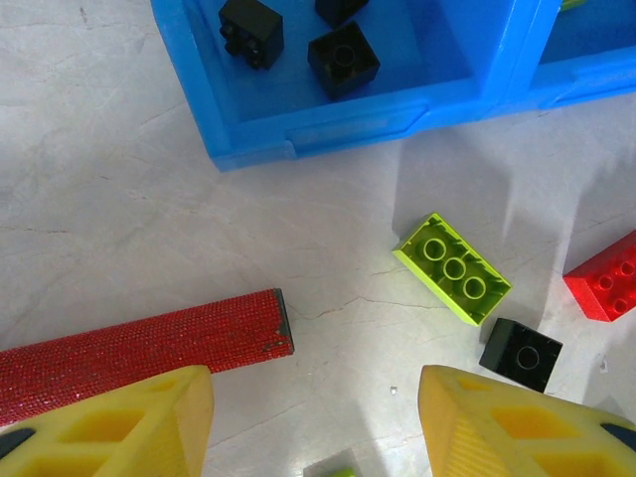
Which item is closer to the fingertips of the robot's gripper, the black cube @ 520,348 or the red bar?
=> The red bar
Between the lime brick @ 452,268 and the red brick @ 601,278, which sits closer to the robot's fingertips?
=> The lime brick
